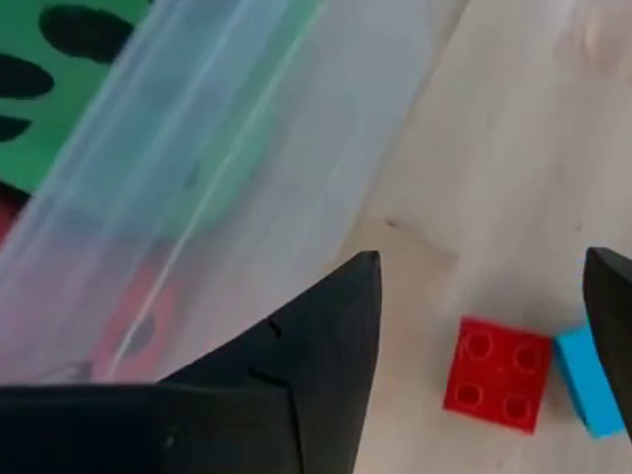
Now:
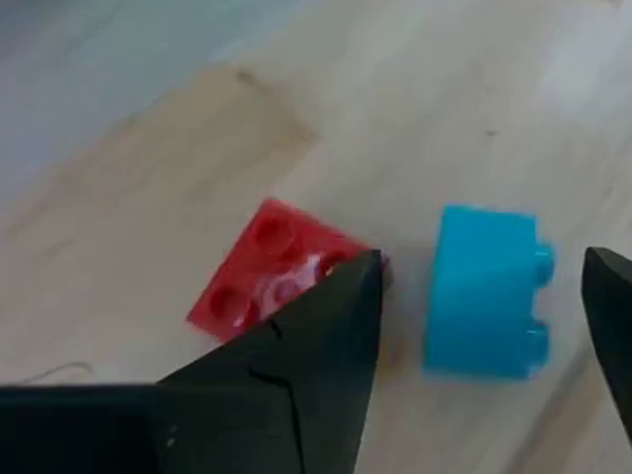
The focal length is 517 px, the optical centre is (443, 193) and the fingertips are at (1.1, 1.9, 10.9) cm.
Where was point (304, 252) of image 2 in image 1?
[503, 353]
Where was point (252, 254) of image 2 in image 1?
[471, 360]
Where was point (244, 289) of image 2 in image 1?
[476, 384]
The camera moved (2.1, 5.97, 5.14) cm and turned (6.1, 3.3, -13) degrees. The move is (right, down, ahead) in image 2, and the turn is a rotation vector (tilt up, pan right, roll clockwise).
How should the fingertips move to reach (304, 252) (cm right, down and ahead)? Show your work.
Match in image 1: (503, 353)
Lens distortion: small
With the camera's turn undone = (503, 353) rotated by (-6.1, -3.3, 13) degrees = (430, 421)
Disparity in y = 421 − 252 = 169 px
Pixels from centre = 421 − 193 = 228 px
Depth = (focal length × move down − pixels from centre × move ahead) ÷ disparity = (517 × 5.97 − 228 × 5.14) ÷ 169 = (3086.49 − 1171.92) ÷ 169 = 1914.57 ÷ 169 = 11.3 cm
Right of the camera = (x − centre x) × depth ÷ focal length = (304 − 443) × 11.3 ÷ 517 = -3.0 cm
Down from the camera = (y − centre y) × depth ÷ focal length = (252 − 193) × 11.3 ÷ 517 = 1.3 cm
Offset = (right, down, depth) − fingertips = (-3.0, 1.3, 11.3) − (1.1, 1.9, 10.9) = (-4.1, -0.6, 0.4) cm
Between the fingers? maybe
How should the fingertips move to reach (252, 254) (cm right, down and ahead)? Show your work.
Match in image 1: (471, 360)
Lens distortion: small
With the camera's turn undone = (471, 360) rotated by (-6.1, -3.3, 13) degrees = (396, 422)
Disparity in y = 422 − 254 = 168 px
Pixels from centre = 422 − 193 = 229 px
Depth = (focal length × move down − pixels from centre × move ahead) ÷ disparity = (517 × 5.97 − 229 × 5.14) ÷ 168 = (3086.49 − 1177.06) ÷ 168 = 1909.43 ÷ 168 = 11.4 cm
Right of the camera = (x − centre x) × depth ÷ focal length = (252 − 443) × 11.4 ÷ 517 = -4.2 cm
Down from the camera = (y − centre y) × depth ÷ focal length = (254 − 193) × 11.4 ÷ 517 = 1.3 cm
Offset = (right, down, depth) − fingertips = (-4.2, 1.3, 11.4) − (1.1, 1.9, 10.9) = (-5.3, -0.6, 0.5) cm
Between the fingers? no
